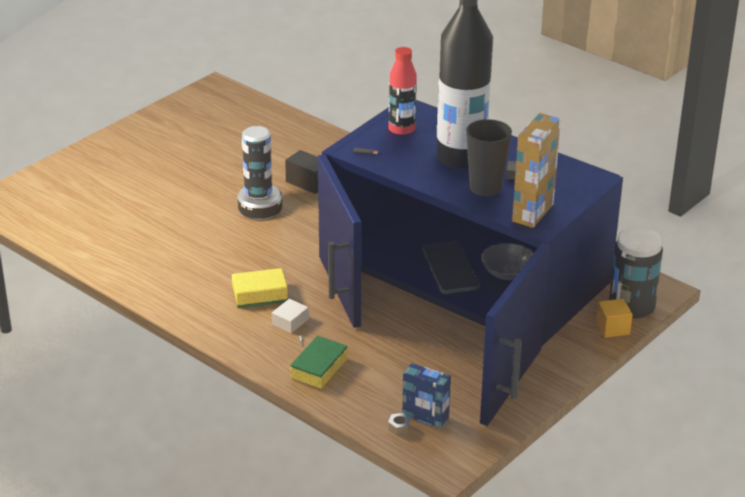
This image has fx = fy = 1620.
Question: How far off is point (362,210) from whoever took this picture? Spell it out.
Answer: two hundred ninety-nine centimetres

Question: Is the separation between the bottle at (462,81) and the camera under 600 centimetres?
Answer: yes

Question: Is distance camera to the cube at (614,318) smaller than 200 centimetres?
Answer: no

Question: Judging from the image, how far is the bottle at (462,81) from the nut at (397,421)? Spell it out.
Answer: fifty-eight centimetres

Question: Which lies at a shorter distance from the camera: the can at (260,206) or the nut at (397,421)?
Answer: the nut

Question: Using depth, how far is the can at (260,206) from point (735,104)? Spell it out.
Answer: two hundred forty-two centimetres

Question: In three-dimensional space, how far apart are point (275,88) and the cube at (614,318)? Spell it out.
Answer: two hundred fifty-two centimetres

